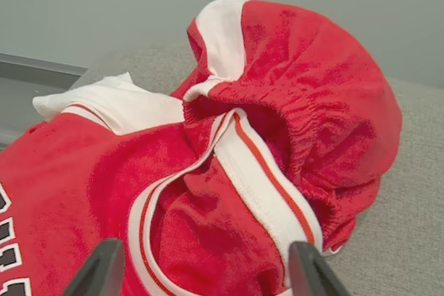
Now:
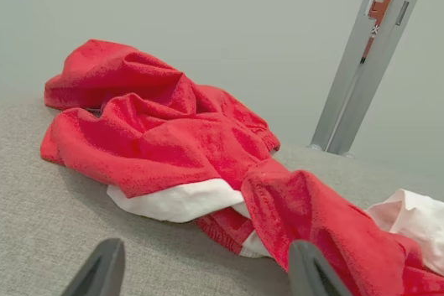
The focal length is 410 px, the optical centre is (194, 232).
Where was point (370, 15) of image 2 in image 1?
out of view
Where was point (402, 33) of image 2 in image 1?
out of view
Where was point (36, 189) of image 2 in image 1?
hidden
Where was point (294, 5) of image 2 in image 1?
out of view
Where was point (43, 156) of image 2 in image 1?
hidden
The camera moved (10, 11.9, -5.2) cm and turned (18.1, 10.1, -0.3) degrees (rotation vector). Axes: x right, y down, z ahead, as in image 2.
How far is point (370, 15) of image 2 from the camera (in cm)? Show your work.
In image 1: out of view, so can't triangulate
Depth ≈ 64.0 cm
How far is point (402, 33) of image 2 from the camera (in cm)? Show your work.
In image 1: out of view, so can't triangulate
Depth ≈ 64.6 cm
